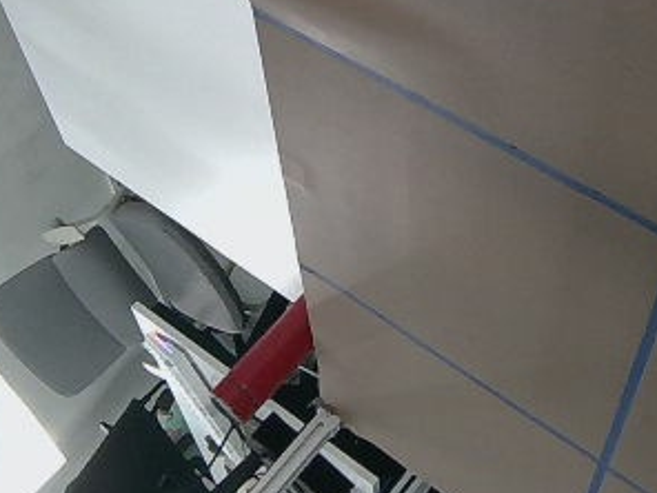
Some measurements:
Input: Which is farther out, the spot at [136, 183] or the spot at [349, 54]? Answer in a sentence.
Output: Of the spot at [136, 183] and the spot at [349, 54], the one sitting further away is the spot at [136, 183].
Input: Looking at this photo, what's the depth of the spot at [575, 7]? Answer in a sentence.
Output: The depth of the spot at [575, 7] is 60.6 cm.
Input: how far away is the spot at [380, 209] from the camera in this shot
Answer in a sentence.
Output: The z-distance from the camera to the spot at [380, 209] is 96.0 cm.
